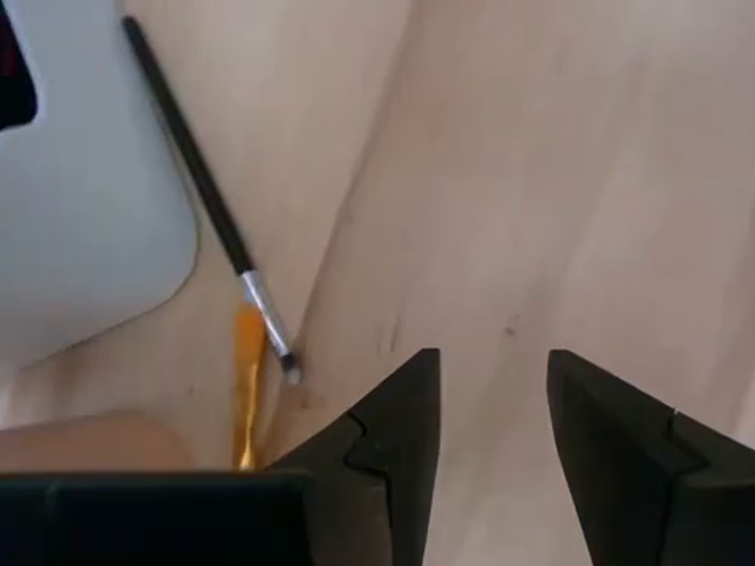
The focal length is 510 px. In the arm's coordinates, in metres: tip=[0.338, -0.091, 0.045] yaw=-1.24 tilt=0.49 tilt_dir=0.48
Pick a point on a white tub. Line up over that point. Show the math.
White tub: at (71, 220)
Going straight down, the gripper lands at: (496, 371)
Error right in the picture ~ -0.098 m
Error up in the picture ~ 0.036 m
Picture right, in the arm's axes = (cos(yaw), sin(yaw)) = (cos(-1.24), sin(-1.24)) = (0.325, -0.946)
Picture up, in the arm's axes = (-sin(yaw), cos(yaw)) = (0.946, 0.325)
Move = error right * picture right + error up * picture up = -0.098 * (0.325, -0.946) + 0.036 * (0.946, 0.325) = (0.002, 0.104) m
New position = tip + move = (0.338, -0.091) + (0.002, 0.104) = (0.340, 0.013) m
Distance to move = sqrt(0.002**2 + 0.104**2) = 0.104 m
Lined up before the move (within 0.02 m)? 0.104 >= 0.02, so no
